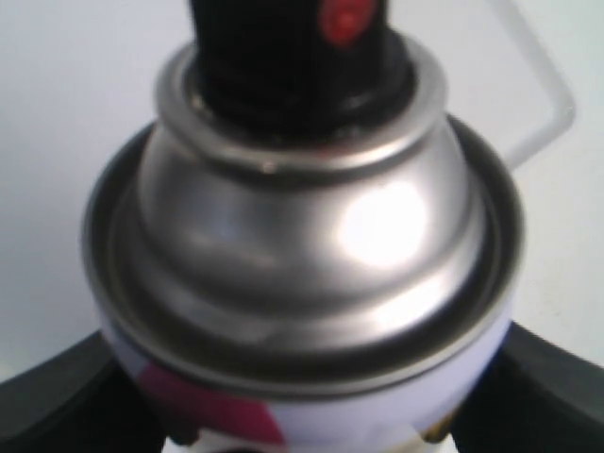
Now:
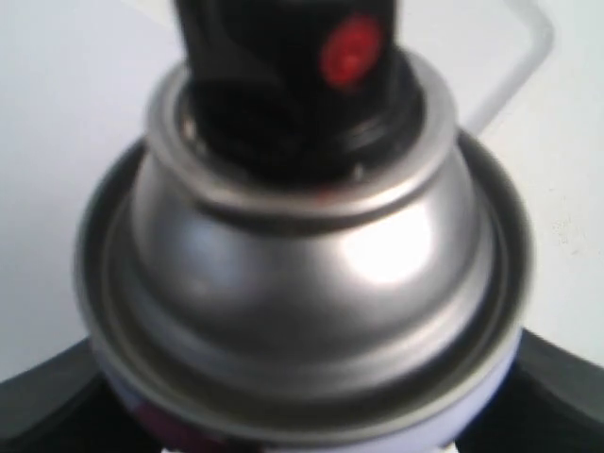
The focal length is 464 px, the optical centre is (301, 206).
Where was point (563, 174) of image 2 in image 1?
[560, 241]
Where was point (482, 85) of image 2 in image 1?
[503, 142]
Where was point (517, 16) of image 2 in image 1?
[545, 88]
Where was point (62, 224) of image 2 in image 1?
[90, 173]
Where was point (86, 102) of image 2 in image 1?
[139, 64]
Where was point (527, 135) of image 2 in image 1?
[534, 198]
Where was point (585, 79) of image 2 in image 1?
[594, 160]
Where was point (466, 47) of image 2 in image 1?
[495, 104]
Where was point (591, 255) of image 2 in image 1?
[571, 323]
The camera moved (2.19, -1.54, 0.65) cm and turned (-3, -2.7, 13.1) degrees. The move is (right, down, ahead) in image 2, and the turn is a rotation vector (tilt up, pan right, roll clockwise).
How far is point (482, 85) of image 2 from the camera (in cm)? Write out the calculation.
In image 1: (503, 142)
Lens distortion: small
With the camera's turn undone = (503, 142) rotated by (3, 2.7, -13.1) degrees = (508, 67)
Disparity in x = 508 - 482 = 26 px
Pixels from centre = 508 - 301 = 207 px
Depth = (focal length * move right - pixels from centre * move ahead) / disparity = (464 * 2.19 - 207 * 0.65) / 26 = (1016.16 - 134.55) / 26 = 881.61 / 26 = 33.9 cm
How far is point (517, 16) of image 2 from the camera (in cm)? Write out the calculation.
In image 1: (545, 88)
Lens distortion: small
With the camera's turn undone = (545, 88) rotated by (3, 2.7, -13.1) degrees = (540, 1)
Disparity in x = 540 - 517 = 23 px
Pixels from centre = 540 - 301 = 239 px
Depth = (focal length * move right - pixels from centre * move ahead) / disparity = (464 * 2.19 - 239 * 0.65) / 23 = (1016.16 - 155.35) / 23 = 860.81 / 23 = 37.4 cm
